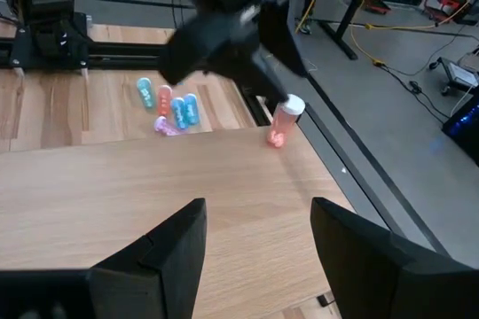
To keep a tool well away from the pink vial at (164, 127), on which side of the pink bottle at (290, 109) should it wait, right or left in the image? Right.
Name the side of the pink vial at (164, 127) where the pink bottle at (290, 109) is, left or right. Right.
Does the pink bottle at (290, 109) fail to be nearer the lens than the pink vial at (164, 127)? No.
